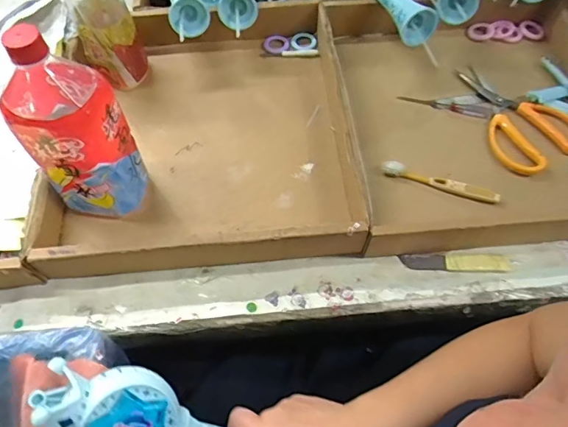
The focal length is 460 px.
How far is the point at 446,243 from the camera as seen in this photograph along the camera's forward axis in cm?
48.8

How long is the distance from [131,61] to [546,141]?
0.542 meters

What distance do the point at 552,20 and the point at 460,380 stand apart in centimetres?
57.3

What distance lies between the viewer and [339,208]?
0.534 metres

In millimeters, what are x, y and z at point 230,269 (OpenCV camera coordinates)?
(-59, 61, 501)

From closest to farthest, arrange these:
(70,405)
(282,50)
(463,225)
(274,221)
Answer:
(70,405), (463,225), (274,221), (282,50)

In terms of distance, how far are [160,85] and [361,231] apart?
1.195 ft

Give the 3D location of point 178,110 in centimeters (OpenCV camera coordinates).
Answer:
(-14.1, -13.8, 61.0)

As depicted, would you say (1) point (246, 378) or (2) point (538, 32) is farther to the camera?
(2) point (538, 32)

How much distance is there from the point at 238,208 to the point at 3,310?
269mm

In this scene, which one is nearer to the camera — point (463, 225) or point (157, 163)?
point (463, 225)

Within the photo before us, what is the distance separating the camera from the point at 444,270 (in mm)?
501

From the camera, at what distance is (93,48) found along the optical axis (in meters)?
0.575

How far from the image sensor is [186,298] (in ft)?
1.582

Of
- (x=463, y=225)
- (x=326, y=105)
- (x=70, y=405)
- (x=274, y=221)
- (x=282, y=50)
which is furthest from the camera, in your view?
(x=282, y=50)

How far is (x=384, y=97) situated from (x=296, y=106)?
12.0 cm

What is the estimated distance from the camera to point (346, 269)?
19.72 inches

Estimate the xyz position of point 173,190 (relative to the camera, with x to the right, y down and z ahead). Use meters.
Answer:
(-0.133, -0.028, 0.546)

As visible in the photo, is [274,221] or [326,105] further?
[326,105]

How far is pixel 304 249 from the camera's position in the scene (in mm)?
484

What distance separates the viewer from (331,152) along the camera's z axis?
0.569m

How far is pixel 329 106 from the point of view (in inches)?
23.21

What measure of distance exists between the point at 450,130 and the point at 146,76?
0.418 m
